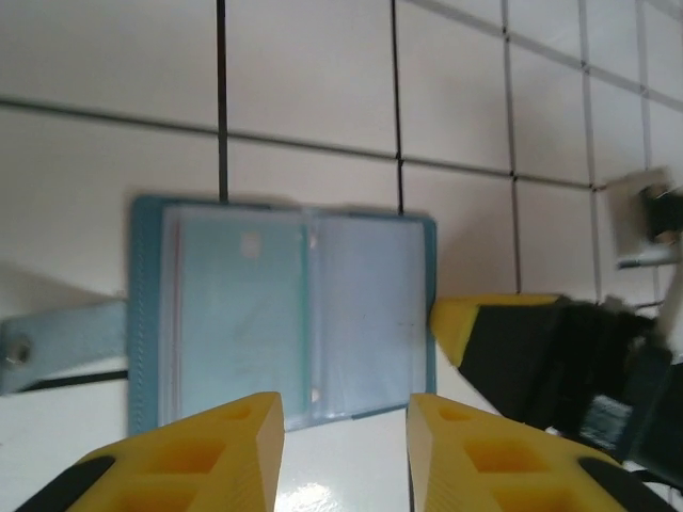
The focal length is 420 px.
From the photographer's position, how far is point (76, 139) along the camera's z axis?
0.158m

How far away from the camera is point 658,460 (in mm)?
164

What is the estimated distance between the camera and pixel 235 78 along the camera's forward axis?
0.191 metres

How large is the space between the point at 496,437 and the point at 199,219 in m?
0.140

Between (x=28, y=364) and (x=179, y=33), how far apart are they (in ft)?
0.471

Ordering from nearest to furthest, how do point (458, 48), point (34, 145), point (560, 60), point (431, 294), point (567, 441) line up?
point (567, 441) < point (34, 145) < point (431, 294) < point (458, 48) < point (560, 60)

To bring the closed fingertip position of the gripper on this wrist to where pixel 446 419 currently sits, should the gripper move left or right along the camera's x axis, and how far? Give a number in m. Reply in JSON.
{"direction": "right", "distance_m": 0.018}

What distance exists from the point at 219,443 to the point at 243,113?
158 millimetres

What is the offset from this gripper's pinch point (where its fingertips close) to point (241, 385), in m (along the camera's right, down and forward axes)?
(-0.043, 0.020, 0.084)

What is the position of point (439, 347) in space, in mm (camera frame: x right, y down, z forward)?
(58, 51, 244)

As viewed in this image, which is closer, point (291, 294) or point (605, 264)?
point (291, 294)

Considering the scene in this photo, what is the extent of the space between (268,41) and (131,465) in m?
0.193

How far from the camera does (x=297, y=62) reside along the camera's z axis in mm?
208

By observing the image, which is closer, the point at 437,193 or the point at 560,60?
the point at 437,193

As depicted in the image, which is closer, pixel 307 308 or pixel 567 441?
pixel 567 441

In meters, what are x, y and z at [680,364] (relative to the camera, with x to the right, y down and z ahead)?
(0.133, 0.041, 0.163)

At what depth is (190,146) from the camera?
0.180 meters

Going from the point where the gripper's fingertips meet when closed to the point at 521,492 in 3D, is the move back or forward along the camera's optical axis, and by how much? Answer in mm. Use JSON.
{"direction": "back", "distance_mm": 36}

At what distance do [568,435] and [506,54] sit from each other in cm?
24.7

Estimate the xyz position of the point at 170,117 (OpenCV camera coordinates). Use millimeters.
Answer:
(-71, -59, 176)

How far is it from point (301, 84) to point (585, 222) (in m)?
0.253

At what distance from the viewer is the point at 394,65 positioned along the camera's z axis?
0.786ft

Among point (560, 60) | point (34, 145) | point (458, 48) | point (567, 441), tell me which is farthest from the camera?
point (560, 60)

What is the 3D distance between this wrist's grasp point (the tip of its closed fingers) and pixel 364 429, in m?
0.134

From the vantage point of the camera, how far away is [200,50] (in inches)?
7.23

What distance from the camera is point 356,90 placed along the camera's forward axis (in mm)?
225

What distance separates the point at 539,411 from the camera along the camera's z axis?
18.6 cm
